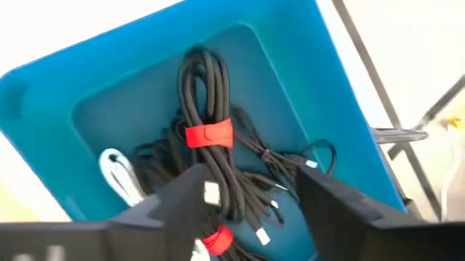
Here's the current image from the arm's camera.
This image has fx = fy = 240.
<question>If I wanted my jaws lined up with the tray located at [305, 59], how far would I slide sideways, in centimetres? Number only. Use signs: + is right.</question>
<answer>4.9</answer>
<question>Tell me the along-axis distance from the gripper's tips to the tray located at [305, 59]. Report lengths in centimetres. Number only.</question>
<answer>10.2</answer>
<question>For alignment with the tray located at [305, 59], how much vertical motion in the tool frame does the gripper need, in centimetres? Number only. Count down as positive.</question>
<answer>-4.4</answer>
